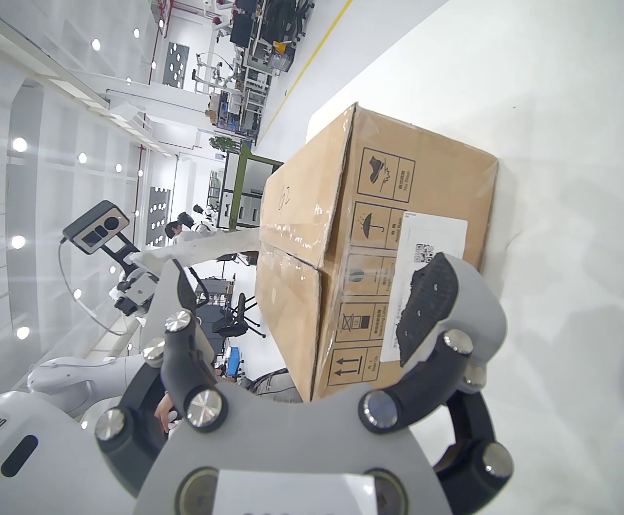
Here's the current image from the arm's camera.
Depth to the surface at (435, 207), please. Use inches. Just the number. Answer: 7.3
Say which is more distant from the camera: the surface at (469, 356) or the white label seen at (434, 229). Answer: white label seen at (434, 229)
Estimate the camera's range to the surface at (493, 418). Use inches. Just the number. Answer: 7.6
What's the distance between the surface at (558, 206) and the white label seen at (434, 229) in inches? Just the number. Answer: 3.8
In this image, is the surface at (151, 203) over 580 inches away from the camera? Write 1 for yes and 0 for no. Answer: 0
